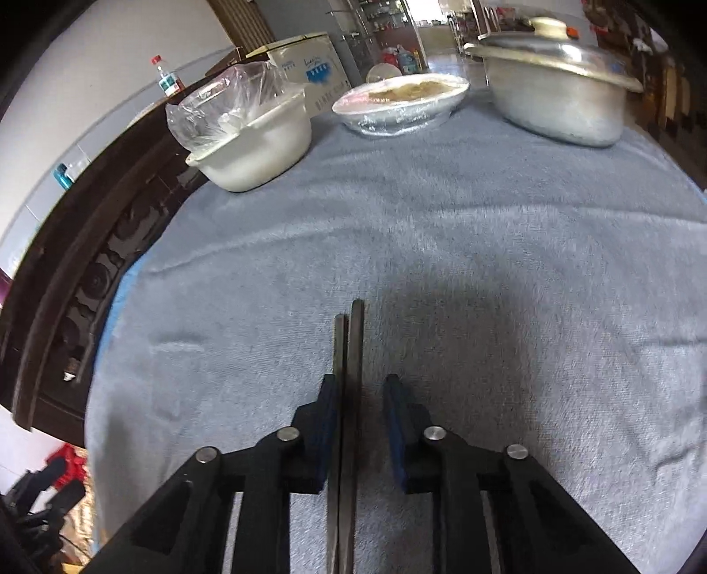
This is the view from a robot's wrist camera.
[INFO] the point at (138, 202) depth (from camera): 32 cm
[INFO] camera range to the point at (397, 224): 18 cm
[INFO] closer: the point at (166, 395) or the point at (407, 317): the point at (407, 317)
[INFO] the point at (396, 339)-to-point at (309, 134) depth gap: 15 cm
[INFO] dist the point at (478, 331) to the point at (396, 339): 4 cm
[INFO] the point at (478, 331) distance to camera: 12 cm
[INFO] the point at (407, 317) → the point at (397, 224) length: 7 cm
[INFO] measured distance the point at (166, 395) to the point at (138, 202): 37 cm
